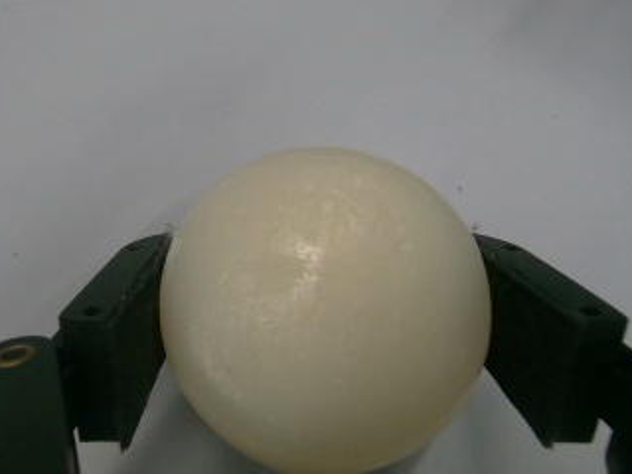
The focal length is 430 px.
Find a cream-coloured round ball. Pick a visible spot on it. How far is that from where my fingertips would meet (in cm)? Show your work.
Where the fingertips would meet: pixel (307, 265), depth ≈ 11.4 cm
Cream-coloured round ball: pixel (326, 311), depth ≈ 7.0 cm
Forward = object depth - fingertip depth = 7.0 - 11.4 = -4.4 cm
Right of the fingertips ≈ 0.0 cm
Down from the fingertips ≈ 0.5 cm
Total distance = sqrt(forward^2 + right^2 + down^2) = sqrt((-4.4)^2 + 0.0^2 + 0.5^2) = 4.4 cm
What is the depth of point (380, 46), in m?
0.153
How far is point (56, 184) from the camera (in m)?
0.130
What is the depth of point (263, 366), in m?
0.069
